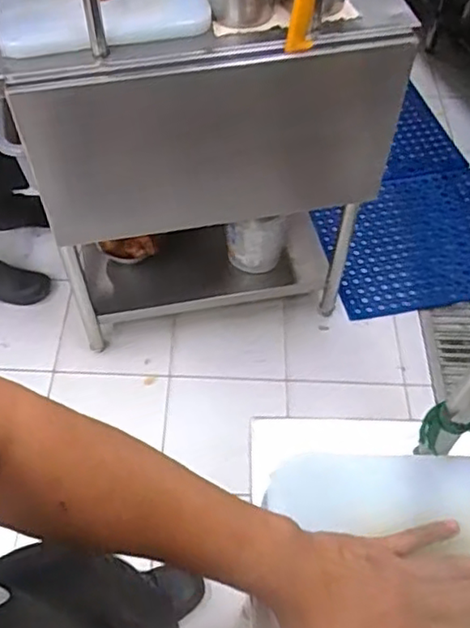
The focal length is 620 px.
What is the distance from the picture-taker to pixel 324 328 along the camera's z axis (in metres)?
1.813

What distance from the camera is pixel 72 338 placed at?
1.823 meters

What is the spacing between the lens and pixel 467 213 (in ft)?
6.739

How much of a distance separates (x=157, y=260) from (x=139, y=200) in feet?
1.636

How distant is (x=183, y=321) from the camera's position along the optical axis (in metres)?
1.764

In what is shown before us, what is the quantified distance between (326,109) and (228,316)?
0.803m

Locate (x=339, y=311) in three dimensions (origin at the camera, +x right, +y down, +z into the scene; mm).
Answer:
(309, -10, 1849)

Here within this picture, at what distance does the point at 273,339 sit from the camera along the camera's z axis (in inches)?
69.78

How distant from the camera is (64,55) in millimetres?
987

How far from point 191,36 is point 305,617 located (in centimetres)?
91.2

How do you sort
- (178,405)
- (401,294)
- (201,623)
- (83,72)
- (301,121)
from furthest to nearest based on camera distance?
(401,294) → (178,405) → (201,623) → (301,121) → (83,72)

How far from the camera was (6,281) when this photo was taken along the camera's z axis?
1.833m

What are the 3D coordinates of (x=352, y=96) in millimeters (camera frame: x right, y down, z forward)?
(206, -382, 1084)

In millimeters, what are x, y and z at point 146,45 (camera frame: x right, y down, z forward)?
(-149, -449, 1020)

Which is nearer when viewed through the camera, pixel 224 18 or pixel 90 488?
pixel 90 488

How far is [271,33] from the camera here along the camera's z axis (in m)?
1.012

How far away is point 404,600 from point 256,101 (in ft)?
2.710

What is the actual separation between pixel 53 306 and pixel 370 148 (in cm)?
107.0

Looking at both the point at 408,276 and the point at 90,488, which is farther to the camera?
the point at 408,276

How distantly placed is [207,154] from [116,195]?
198mm

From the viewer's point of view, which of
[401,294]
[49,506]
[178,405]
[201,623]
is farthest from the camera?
[401,294]

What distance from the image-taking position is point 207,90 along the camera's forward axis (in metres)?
1.015

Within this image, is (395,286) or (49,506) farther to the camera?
(395,286)
